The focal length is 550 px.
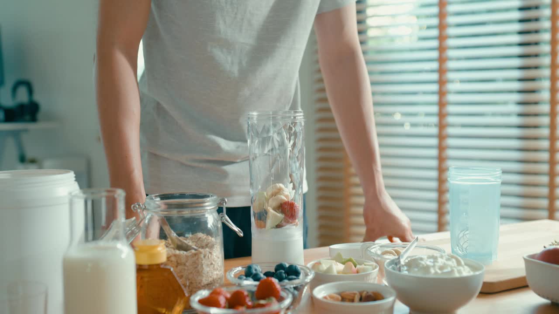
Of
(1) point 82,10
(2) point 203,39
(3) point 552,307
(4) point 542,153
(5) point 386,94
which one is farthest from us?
(1) point 82,10

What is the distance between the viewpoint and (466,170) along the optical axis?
1041 mm

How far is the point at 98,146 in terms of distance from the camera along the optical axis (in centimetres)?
385

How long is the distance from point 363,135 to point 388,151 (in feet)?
4.69

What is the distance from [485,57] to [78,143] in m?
2.79

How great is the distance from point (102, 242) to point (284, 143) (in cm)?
40

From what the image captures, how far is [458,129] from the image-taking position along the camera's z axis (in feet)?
8.68

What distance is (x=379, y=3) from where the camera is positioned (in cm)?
279

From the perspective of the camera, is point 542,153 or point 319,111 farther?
point 319,111

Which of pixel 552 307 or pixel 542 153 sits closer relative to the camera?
pixel 552 307

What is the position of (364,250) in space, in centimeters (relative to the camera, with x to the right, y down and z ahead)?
(16, 17, 102)

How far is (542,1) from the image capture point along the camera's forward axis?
238 cm

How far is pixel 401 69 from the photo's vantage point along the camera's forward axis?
277 centimetres

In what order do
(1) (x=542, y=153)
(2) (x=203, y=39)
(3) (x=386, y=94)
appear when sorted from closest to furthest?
(2) (x=203, y=39) < (1) (x=542, y=153) < (3) (x=386, y=94)

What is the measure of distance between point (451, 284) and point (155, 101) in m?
0.85

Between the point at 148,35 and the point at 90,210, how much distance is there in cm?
76

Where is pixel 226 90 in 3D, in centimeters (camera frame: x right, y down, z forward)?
(-13, -16, 132)

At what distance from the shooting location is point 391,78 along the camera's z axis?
111 inches

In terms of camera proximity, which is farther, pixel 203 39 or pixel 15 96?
pixel 15 96

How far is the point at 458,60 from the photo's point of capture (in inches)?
104

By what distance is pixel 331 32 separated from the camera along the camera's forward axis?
60.4 inches

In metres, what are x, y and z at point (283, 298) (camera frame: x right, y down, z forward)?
(0.00, 0.18, 0.70)

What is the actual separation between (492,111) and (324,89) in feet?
2.83
